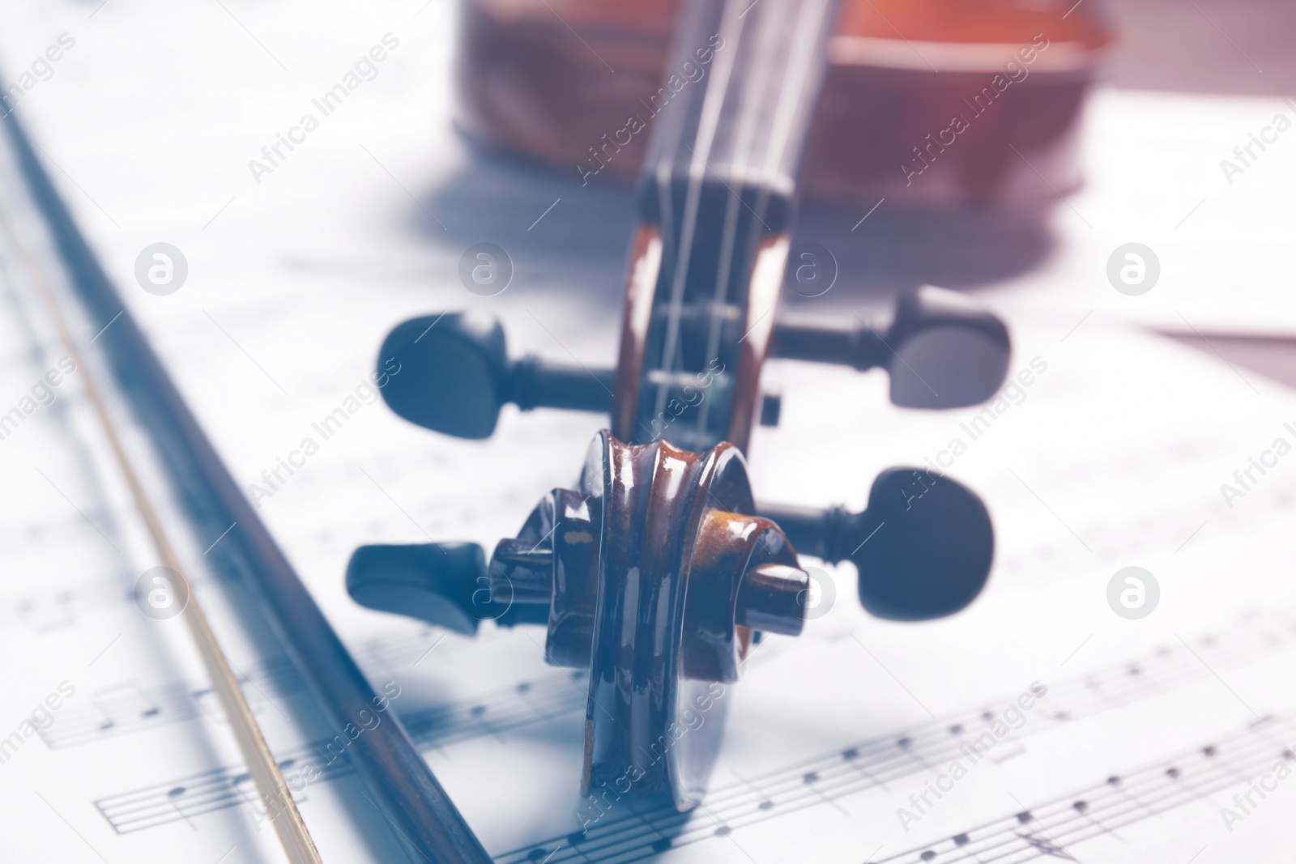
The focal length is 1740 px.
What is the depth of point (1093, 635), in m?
0.280
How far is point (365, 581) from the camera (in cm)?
24.0
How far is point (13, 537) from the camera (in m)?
0.286
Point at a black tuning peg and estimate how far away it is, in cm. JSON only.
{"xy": [914, 349], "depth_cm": 27.1}
